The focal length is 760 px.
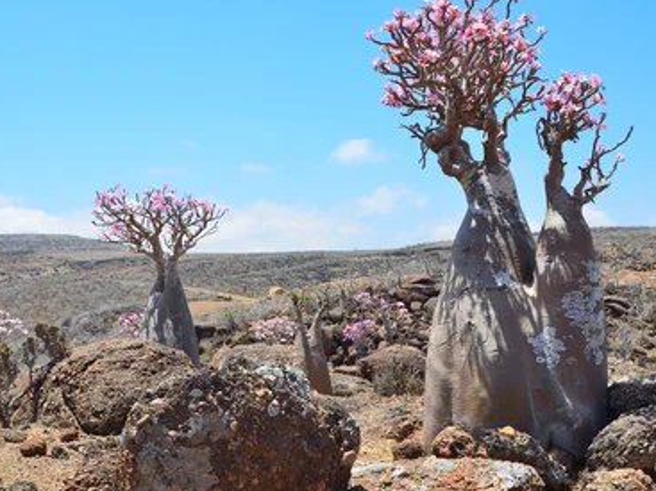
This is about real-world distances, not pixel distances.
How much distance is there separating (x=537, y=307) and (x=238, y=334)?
9204 mm

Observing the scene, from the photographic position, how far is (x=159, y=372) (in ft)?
20.9

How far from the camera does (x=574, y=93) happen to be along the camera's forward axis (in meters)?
5.87

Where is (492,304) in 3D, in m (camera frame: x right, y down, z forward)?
(1.18, 0.43, 5.48)

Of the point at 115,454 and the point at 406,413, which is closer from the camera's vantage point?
the point at 115,454

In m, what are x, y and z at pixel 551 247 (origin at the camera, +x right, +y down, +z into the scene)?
(1.66, 0.02, 5.68)

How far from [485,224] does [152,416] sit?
300cm

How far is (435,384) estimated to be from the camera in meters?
5.61

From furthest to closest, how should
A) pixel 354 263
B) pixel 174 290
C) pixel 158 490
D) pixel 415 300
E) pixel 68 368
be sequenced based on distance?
pixel 354 263 → pixel 415 300 → pixel 174 290 → pixel 68 368 → pixel 158 490

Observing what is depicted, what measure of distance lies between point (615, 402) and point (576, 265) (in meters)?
1.11

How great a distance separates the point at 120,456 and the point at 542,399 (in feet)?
9.77

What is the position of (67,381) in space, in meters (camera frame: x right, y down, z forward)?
(-2.30, 1.20, 6.60)

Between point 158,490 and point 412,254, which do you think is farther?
point 412,254

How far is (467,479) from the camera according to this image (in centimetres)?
371

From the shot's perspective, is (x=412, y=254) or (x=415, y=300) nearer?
(x=415, y=300)

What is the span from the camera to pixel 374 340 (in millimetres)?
12460

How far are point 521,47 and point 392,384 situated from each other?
4.40 metres

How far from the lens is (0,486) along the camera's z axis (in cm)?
459

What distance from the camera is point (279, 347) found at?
35.5 ft

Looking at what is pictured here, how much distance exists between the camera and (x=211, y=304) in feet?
97.1

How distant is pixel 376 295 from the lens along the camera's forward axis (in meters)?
14.4

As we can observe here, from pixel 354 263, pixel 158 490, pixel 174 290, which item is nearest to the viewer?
pixel 158 490

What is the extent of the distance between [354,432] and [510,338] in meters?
1.45
